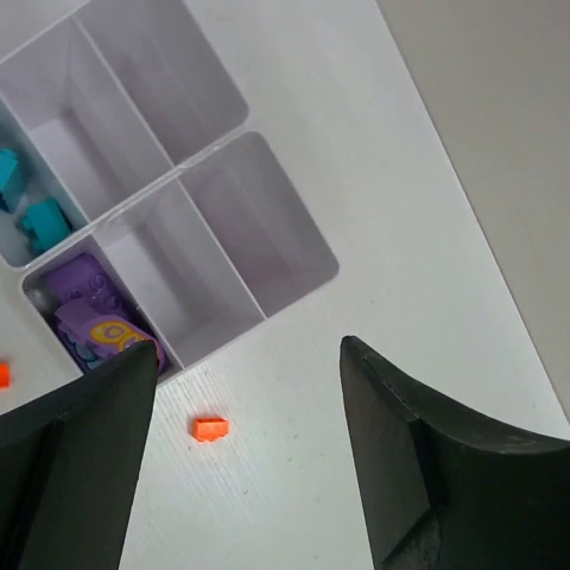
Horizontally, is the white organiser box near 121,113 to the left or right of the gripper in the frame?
left
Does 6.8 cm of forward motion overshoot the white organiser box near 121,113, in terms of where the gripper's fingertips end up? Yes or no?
no
